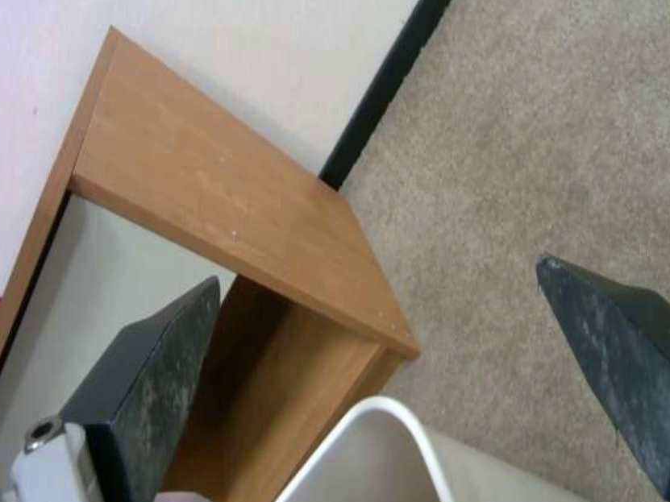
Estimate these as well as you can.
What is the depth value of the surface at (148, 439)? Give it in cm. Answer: It's roughly 8.5 cm from the lens.
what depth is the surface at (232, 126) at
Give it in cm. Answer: I'd estimate 62.7 cm.
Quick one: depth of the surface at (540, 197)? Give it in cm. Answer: It's about 48.7 cm away.
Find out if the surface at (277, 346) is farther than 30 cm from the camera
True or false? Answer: True.
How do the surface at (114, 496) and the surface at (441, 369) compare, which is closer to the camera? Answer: Closer: the surface at (114, 496)
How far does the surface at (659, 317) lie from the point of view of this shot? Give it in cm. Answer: Depth: 8.4 cm.
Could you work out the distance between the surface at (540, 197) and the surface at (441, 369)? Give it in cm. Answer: I'd say 21.0 cm.
